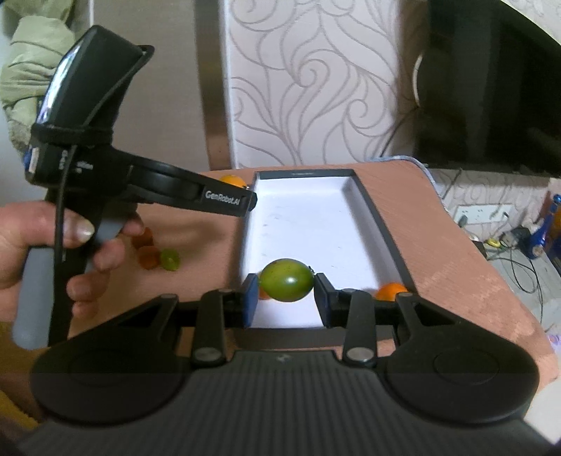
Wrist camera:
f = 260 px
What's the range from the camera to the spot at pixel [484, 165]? The depth is 59.8 cm.
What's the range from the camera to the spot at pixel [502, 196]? The depth is 76.1 cm.
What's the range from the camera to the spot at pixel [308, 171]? The depth is 44.2 cm.
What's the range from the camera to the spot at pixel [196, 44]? The depth is 44.0 cm.
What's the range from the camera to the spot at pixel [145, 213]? The depth is 41.6 cm.
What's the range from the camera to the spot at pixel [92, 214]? The depth is 11.6 cm.
